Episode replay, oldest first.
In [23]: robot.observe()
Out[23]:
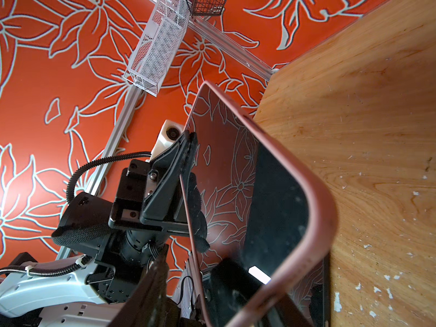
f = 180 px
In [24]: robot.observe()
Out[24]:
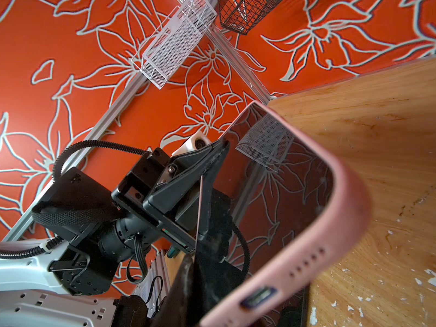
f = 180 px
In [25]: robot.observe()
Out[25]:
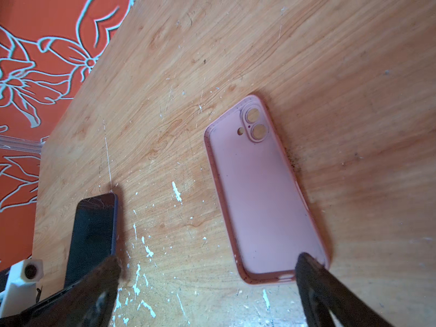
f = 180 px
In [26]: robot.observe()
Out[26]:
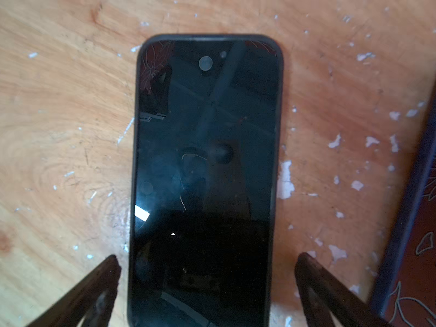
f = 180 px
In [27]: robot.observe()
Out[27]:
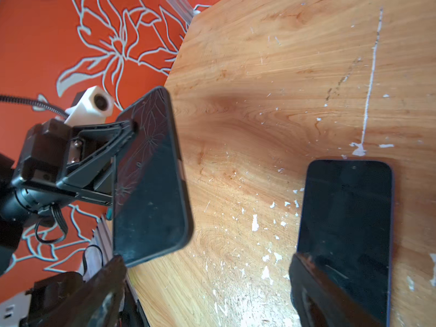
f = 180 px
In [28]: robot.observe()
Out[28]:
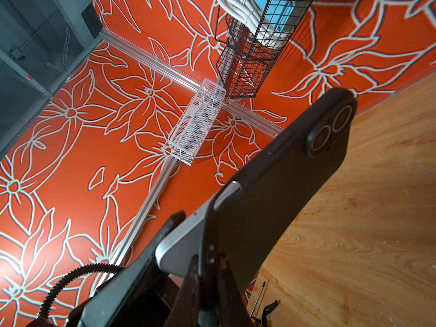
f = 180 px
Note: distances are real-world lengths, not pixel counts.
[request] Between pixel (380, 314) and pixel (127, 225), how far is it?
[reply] 63.3 cm
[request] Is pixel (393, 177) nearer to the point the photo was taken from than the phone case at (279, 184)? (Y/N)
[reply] N
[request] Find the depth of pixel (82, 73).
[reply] 70.4 cm
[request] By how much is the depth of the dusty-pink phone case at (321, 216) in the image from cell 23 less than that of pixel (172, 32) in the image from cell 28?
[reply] 53.8 cm
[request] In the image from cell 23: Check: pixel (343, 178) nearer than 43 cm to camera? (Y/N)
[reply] Y
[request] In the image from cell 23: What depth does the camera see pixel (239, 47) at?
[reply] 69.3 cm
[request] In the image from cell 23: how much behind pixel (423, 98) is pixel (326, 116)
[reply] 13.5 cm
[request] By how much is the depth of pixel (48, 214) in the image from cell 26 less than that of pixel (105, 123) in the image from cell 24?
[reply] 46.5 cm
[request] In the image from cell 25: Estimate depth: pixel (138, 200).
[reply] 27.9 cm
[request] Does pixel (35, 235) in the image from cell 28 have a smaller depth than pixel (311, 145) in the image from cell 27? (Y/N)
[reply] N
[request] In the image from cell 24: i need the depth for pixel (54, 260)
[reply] 21.4 cm
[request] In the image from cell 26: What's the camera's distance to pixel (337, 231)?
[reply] 10.3 cm
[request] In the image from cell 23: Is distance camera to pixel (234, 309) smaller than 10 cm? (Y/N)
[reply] Y
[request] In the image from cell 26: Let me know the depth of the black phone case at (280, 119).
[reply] 10.0 cm
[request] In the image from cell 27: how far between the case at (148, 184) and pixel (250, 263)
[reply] 16.6 cm
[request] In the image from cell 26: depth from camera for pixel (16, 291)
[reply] 10.8 cm
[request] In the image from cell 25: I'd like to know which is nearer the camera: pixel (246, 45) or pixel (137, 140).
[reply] pixel (246, 45)
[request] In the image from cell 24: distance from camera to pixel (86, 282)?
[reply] 21.0 cm
